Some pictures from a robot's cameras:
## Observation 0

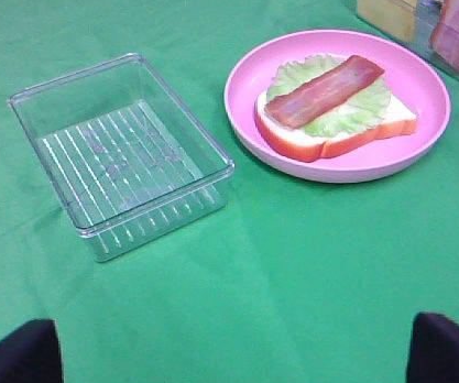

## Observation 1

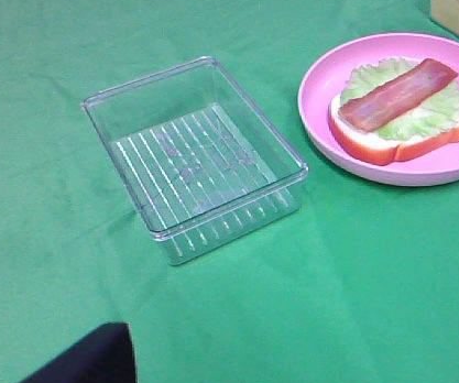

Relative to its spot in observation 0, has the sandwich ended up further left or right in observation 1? right
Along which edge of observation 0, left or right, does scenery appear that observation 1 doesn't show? right
